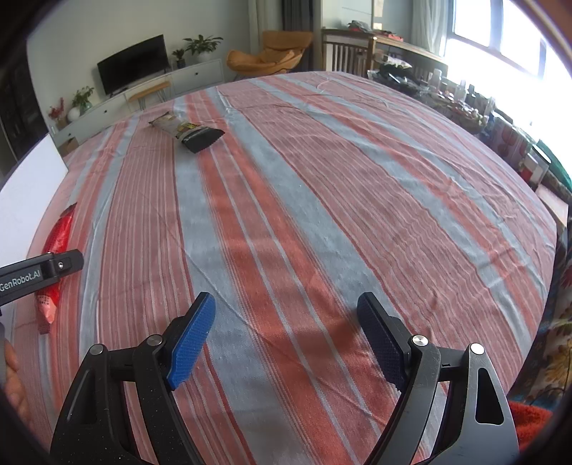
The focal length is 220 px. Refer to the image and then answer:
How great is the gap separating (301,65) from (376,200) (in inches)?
99.91

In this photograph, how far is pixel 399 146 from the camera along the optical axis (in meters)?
0.227

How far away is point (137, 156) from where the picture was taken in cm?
24.4

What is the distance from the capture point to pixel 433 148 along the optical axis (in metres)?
0.230

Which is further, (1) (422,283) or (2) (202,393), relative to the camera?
(1) (422,283)

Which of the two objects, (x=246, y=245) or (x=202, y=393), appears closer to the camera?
(x=202, y=393)

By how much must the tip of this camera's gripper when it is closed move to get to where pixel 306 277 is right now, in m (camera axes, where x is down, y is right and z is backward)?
(-0.012, 0.013, -0.001)

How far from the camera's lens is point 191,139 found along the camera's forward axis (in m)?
0.217

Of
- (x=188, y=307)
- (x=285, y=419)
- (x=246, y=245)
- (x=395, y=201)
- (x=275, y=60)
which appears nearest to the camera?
(x=285, y=419)

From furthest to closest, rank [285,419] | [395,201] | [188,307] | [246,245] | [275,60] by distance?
[275,60] → [395,201] → [246,245] → [188,307] → [285,419]

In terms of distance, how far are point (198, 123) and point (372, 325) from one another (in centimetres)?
33.1

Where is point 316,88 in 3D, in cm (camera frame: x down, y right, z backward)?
(-30.9, 7.0, -38.1)

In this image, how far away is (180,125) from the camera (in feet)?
0.806

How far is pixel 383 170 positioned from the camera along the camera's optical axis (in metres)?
0.194

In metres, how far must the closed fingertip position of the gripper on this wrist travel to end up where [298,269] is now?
0.019

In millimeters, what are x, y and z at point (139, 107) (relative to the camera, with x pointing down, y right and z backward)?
(-1498, -1672, -1836)

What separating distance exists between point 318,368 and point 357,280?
0.057 metres

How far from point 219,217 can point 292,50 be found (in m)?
2.218

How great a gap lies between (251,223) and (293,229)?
0.101 ft

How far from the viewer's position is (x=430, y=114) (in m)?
0.324

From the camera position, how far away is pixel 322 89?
0.374 m

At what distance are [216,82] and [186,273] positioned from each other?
2.793 metres

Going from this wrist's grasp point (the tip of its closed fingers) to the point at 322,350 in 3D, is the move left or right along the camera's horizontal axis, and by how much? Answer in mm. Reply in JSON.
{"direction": "right", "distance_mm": 19}

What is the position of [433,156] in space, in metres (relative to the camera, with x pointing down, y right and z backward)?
(-0.101, 0.190, -0.217)

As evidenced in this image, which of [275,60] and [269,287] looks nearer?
[269,287]

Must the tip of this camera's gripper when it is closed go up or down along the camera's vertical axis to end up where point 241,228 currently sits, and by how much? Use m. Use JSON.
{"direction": "up", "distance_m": 0.042}

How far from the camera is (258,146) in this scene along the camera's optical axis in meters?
0.224
